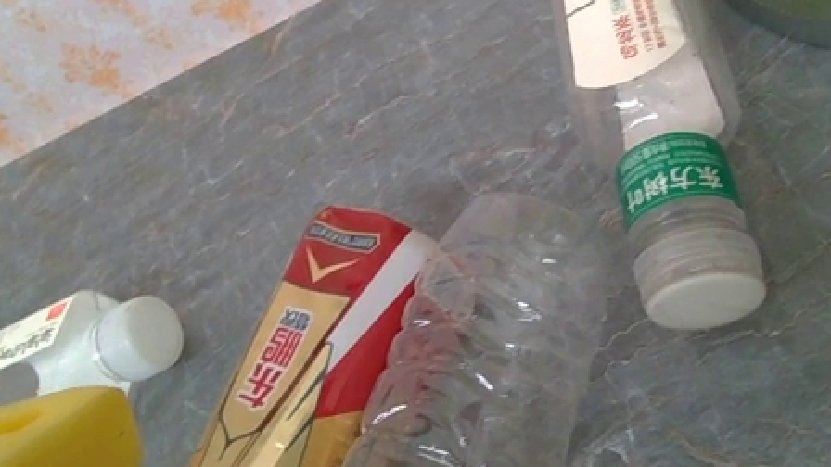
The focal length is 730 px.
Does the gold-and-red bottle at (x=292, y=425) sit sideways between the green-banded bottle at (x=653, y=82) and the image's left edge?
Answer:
yes
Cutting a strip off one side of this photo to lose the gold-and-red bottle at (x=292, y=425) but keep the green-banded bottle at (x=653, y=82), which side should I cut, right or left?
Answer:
left
